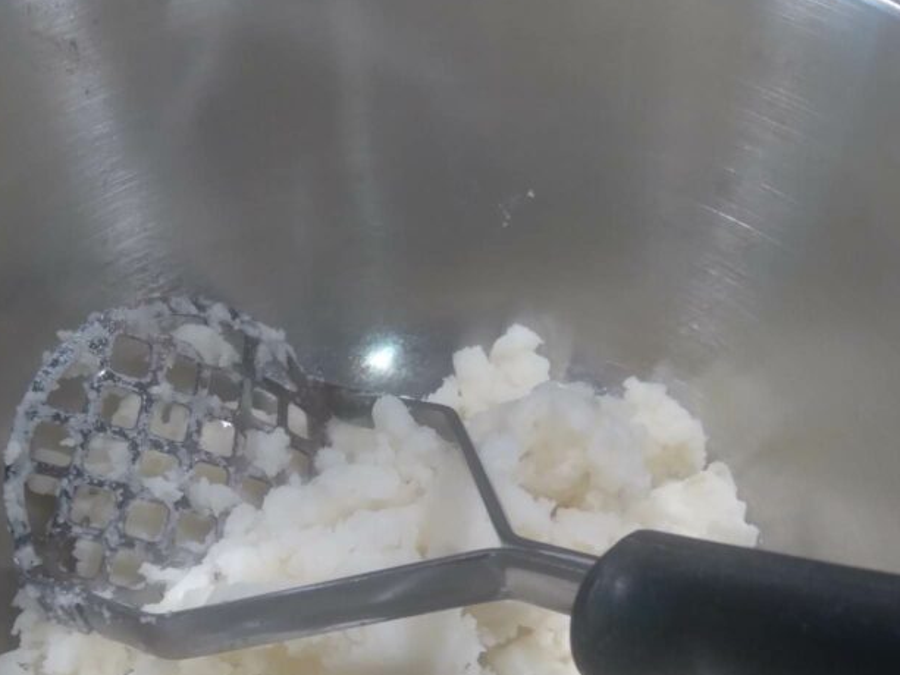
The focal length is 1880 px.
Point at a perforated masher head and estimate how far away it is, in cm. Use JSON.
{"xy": [175, 467], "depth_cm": 34.7}
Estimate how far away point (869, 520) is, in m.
0.342
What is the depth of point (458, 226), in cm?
37.6
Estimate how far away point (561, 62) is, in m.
0.354
